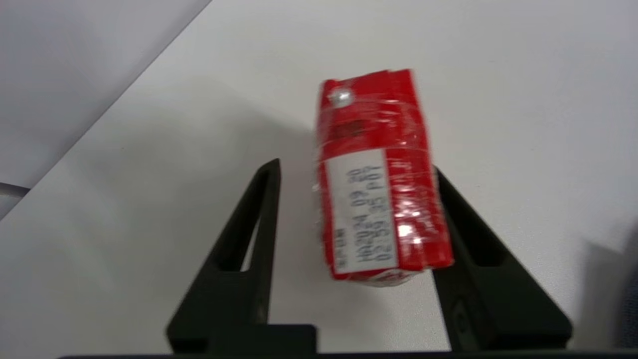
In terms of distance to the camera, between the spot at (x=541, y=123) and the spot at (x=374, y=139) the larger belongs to the spot at (x=541, y=123).
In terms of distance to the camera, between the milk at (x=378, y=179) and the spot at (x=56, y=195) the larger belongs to the spot at (x=56, y=195).
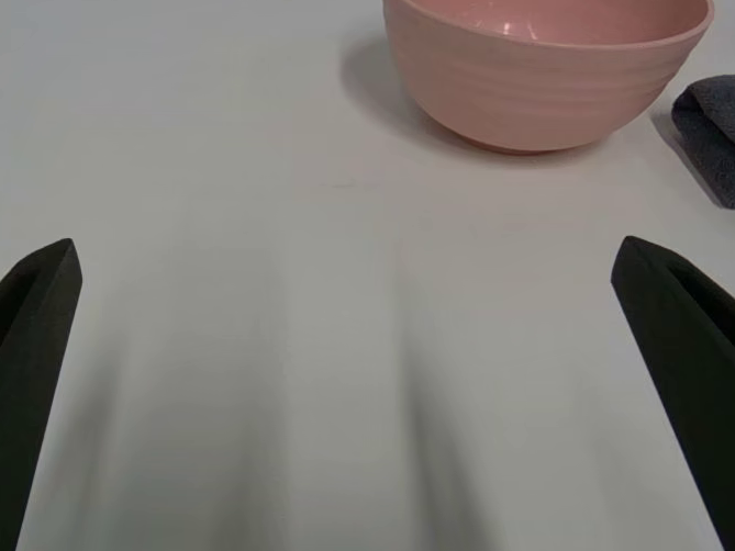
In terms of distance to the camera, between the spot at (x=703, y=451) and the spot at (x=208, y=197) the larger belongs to the spot at (x=208, y=197).
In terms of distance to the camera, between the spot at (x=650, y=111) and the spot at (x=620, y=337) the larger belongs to the spot at (x=650, y=111).
